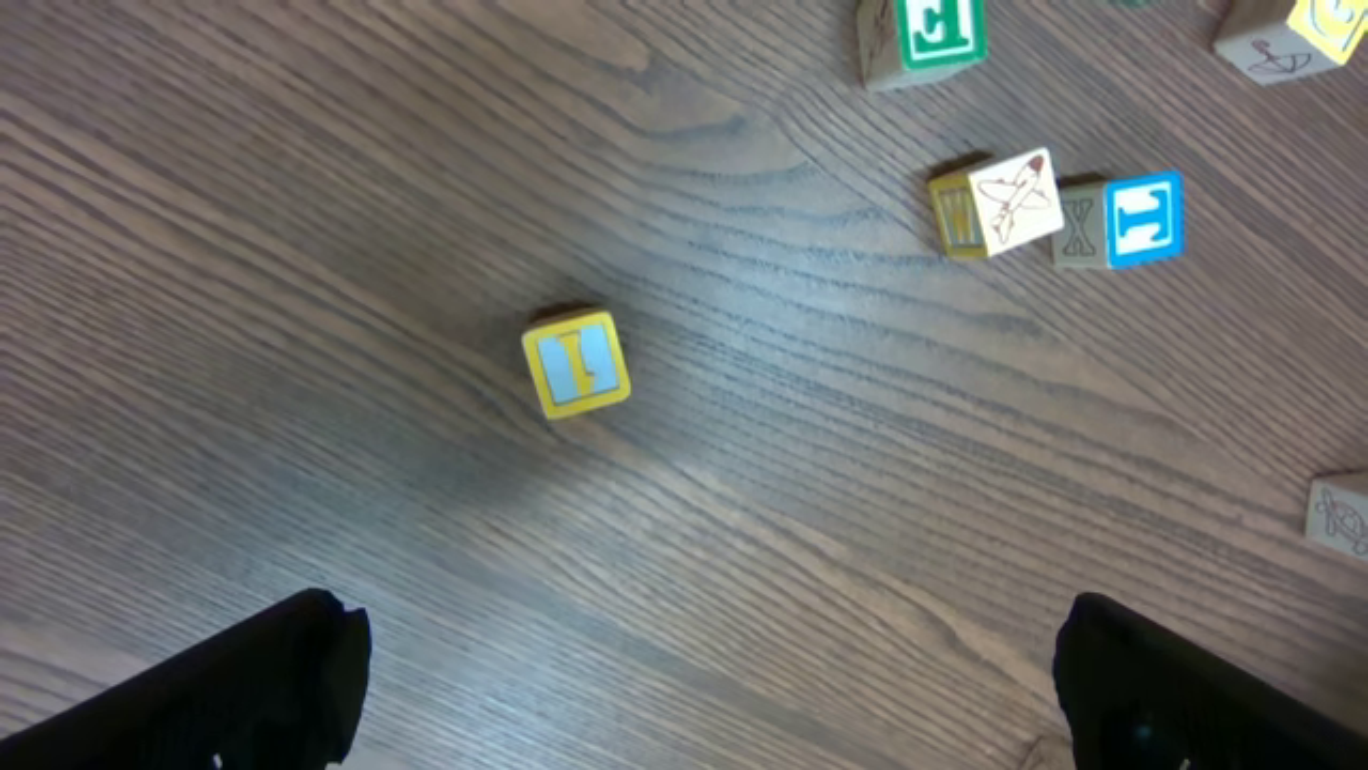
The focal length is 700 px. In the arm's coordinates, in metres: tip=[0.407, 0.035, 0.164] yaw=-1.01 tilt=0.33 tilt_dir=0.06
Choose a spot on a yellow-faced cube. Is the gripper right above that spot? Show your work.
Yellow-faced cube: pixel (571, 349)
Going straight down, the gripper lands at: (611, 402)
Offset right in the image ~ -0.014 m
Offset up in the image ~ 0.023 m
Image right, in the arm's axes = (cos(yaw), sin(yaw)) = (cos(-1.01), sin(-1.01)) = (0.532, -0.847)
Image up, in the arm's axes = (-sin(yaw), cos(yaw)) = (0.847, 0.532)
Move = offset right * image right + offset up * image up = -0.014 * (0.532, -0.847) + 0.023 * (0.847, 0.532) = (0.012, 0.024) m
Target = tip + move = (0.407, 0.035) + (0.012, 0.024) = (0.419, 0.059) m
Length of the move = sqrt(0.012**2 + 0.024**2) = 0.027 m
Lined up (within 0.02 m)? 0.027 >= 0.02, so no
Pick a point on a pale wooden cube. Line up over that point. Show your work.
Pale wooden cube: pixel (1337, 505)
Going straight down, the gripper lands at: (611, 402)
Offset right in the image ~ 0.317 m
Offset up in the image ~ -0.050 m
Image right, in the arm's axes = (cos(yaw), sin(yaw)) = (cos(-1.01), sin(-1.01)) = (0.532, -0.847)
Image up, in the arm's axes = (-sin(yaw), cos(yaw)) = (0.847, 0.532)
Move = offset right * image right + offset up * image up = 0.317 * (0.532, -0.847) + (-0.050) * (0.847, 0.532) = (0.126, -0.295) m
Target = tip + move = (0.407, 0.035) + (0.126, -0.295) = (0.533, -0.260) m
Length of the move = sqrt(0.126**2 + (-0.295)**2) = 0.321 m
Lined up to begin with (within 0.02 m)? 0.321 >= 0.02, so no
